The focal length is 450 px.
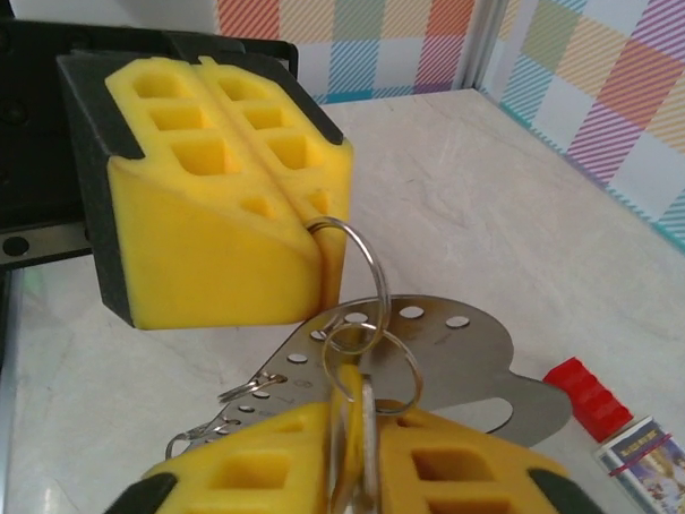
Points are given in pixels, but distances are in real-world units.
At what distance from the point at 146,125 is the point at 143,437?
314 mm

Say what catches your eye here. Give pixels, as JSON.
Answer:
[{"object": "key", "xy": [347, 433]}, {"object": "wire ring", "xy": [379, 275]}, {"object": "punched plate", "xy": [462, 365]}]

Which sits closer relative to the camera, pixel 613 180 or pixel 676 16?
pixel 676 16

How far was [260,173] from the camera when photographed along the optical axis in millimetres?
81

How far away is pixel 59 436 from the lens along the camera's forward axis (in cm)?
32.2

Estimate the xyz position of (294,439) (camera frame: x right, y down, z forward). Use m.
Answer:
(-0.008, 0.030, 0.073)

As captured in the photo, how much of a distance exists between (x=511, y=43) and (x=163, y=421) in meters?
0.778

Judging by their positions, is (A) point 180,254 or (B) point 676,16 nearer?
(A) point 180,254

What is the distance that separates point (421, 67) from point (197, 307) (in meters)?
0.828

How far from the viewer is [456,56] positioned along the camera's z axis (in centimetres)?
82.4

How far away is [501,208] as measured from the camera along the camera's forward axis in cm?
56.5

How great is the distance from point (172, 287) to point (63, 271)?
0.423 metres

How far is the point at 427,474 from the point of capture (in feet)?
0.238

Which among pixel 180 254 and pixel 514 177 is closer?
pixel 180 254

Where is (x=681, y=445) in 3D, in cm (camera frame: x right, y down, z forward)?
(28.0, 15.6, 36.3)

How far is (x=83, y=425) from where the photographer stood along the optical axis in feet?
1.080

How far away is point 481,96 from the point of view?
788 millimetres

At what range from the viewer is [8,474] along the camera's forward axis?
302 millimetres
